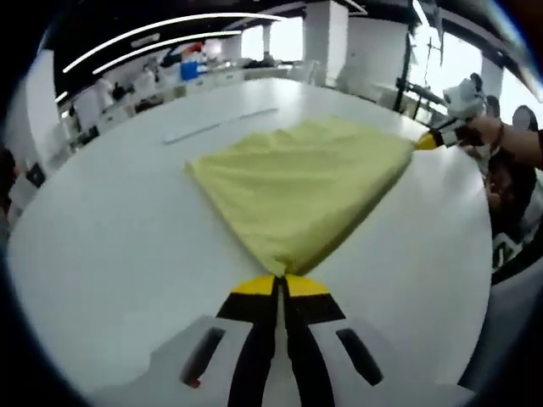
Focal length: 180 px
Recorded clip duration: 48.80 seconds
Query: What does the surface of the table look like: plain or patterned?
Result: It is plain, with no obvious pattern.
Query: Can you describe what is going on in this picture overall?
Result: A piece of yellow-green fabric is spread on a white table, with a gripper with yellow tips at its near corner. Another yellow-tipped gripper reaches in from the right, beside a person's arm. Behind the table is a bright indoor room with long strip lights and cluttered work areas.
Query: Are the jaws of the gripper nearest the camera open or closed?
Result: Closed, or nearly so
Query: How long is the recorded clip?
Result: 48.80 seconds
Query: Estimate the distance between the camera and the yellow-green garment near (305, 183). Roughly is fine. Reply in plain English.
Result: Approximately 193 mm.
